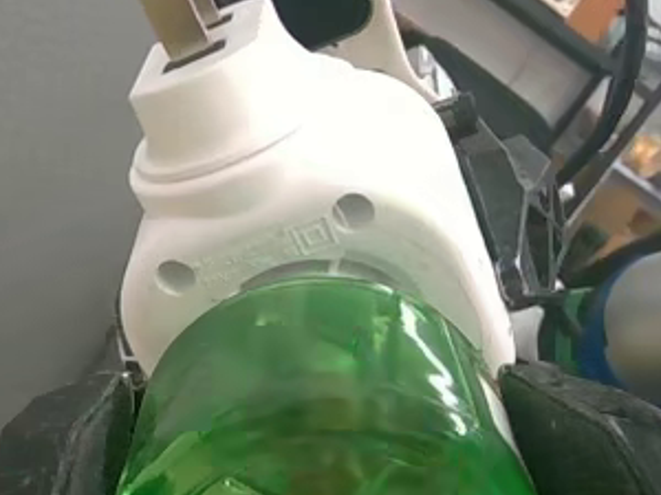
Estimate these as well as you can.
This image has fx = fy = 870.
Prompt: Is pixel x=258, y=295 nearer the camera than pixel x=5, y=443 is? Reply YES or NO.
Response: NO

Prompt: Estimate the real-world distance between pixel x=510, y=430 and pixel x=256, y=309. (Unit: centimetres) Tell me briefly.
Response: The distance is about 3.1cm.

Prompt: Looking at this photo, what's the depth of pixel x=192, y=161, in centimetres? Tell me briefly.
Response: Roughly 10.9cm from the viewpoint.

